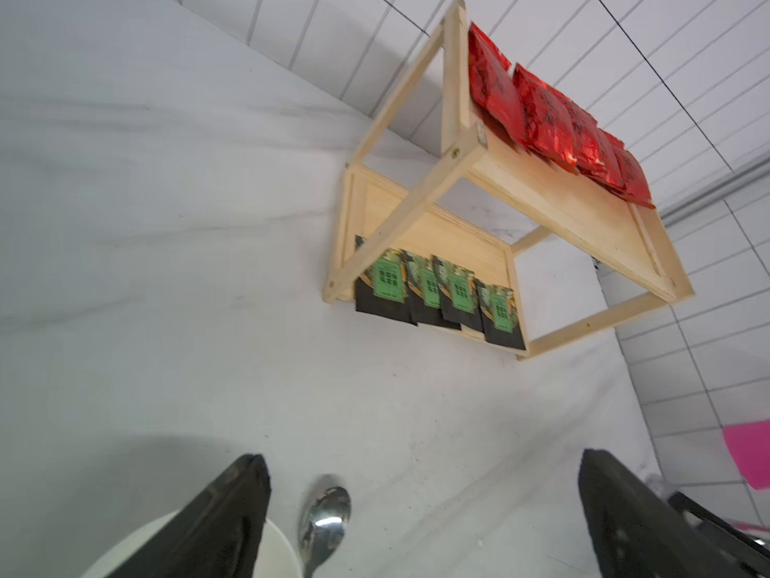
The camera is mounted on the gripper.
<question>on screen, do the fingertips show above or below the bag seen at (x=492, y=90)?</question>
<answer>below</answer>
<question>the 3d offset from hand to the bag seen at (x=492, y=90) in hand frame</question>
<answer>right 5.6 cm, then up 8.0 cm, then forward 21.8 cm</answer>
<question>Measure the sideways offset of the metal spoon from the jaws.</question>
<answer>left 6.8 cm</answer>
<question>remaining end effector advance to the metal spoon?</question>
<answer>9.5 cm</answer>
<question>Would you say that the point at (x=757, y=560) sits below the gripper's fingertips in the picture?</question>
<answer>yes</answer>
